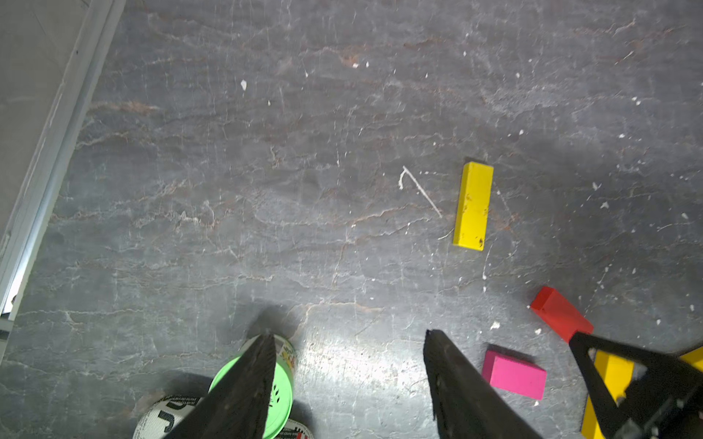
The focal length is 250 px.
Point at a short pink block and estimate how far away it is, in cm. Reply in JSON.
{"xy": [511, 374], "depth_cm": 25.5}
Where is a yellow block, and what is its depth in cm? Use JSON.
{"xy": [477, 179], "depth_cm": 27.3}
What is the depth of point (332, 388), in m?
0.253
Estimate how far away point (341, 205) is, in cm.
27.2
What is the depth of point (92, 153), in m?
0.257
